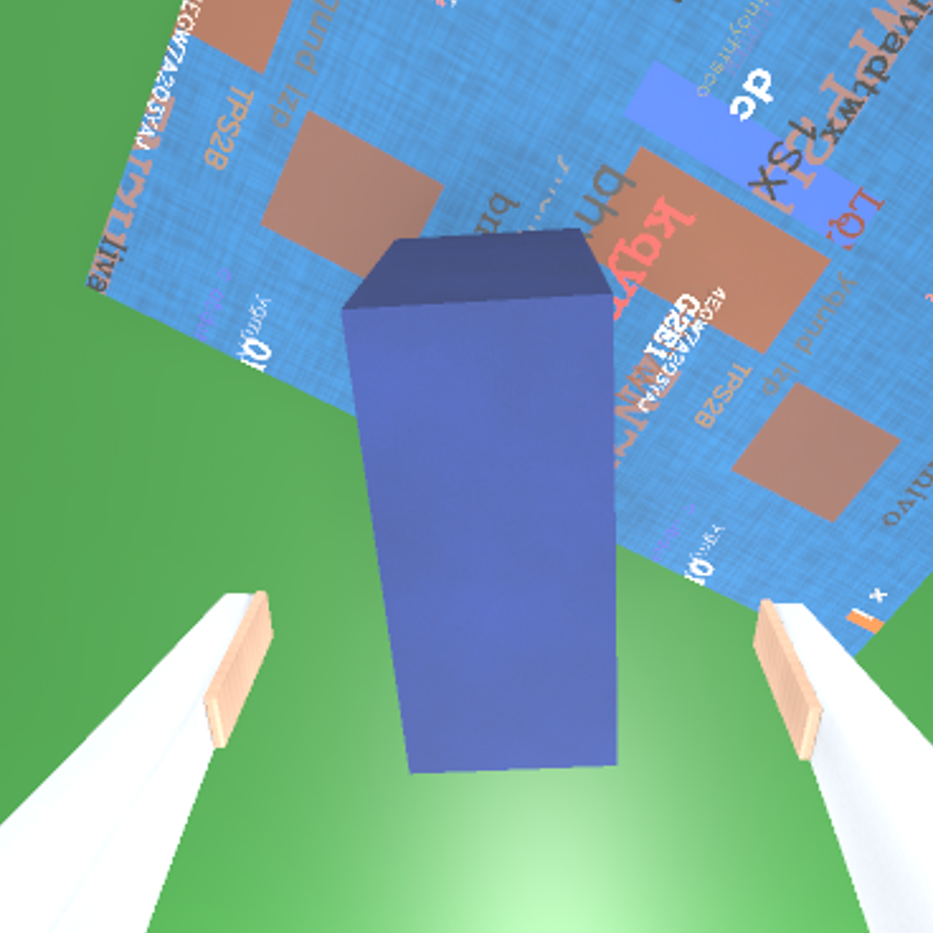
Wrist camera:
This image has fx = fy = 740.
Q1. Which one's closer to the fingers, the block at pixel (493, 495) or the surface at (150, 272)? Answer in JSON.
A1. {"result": "block at pixel (493, 495)"}

